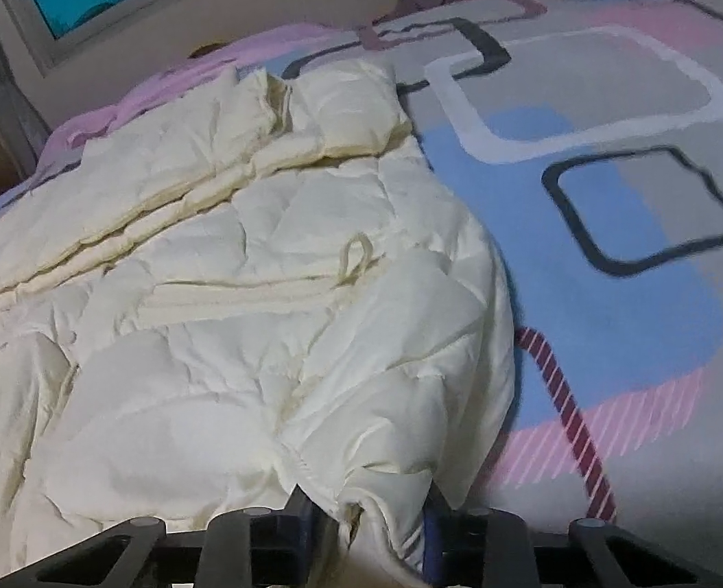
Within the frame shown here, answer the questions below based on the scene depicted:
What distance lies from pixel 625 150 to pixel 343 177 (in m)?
0.192

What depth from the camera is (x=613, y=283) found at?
23.2 centimetres

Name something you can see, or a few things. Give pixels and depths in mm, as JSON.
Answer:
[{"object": "patterned bedspread", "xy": [608, 119], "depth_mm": 344}, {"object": "cream quilted coat", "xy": [244, 332], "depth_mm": 225}]

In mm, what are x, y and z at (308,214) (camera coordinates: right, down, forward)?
(-31, -46, 294)

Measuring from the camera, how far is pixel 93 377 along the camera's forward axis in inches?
9.66

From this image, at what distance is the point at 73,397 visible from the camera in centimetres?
23.9

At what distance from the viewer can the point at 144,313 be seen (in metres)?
0.280

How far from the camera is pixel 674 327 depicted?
0.666 ft

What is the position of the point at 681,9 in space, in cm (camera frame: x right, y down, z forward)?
(42.3, -40.5, 51.7)

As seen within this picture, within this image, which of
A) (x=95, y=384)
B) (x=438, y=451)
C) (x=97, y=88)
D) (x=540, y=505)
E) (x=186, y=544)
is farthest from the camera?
(x=97, y=88)

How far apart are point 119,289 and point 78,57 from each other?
6.609 ft

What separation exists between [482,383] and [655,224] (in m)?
0.165

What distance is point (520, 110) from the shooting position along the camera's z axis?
386 millimetres

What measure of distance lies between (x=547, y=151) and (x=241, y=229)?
21.0 centimetres

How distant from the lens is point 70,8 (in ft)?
5.421

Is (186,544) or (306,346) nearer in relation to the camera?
(186,544)

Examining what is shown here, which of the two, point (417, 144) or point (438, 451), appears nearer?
point (438, 451)

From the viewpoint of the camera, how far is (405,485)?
0.392ft
